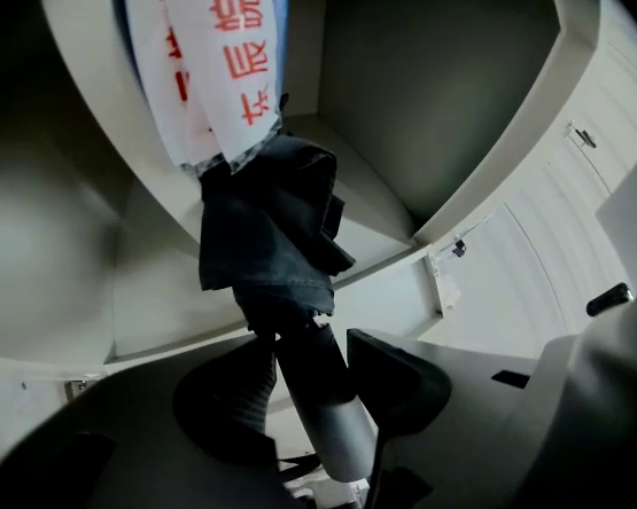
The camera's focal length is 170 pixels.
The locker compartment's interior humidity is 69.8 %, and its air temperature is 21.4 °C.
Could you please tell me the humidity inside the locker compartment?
69.8 %
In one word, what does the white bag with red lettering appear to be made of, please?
Plastic
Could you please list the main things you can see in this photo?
A dark folded umbrella, a white plastic bag with red lettering, pale open compartments, doors with small latches and a dark gripper are in view.
Depth reading at pixel x=449, y=172?
14.2 cm.
Under 10 cm from the camera, the dark folded umbrella at x=266, y=230? Yes or no?
Yes.
Work out how far pixel x=216, y=328 is from the camera's viewpoint.
14.7 cm.
Let me know the depth of pixel x=199, y=298.
15.8 cm.
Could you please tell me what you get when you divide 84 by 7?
Dividing 84 by 7 gives 12.
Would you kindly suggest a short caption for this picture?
Gripper holding an umbrella by open lockers
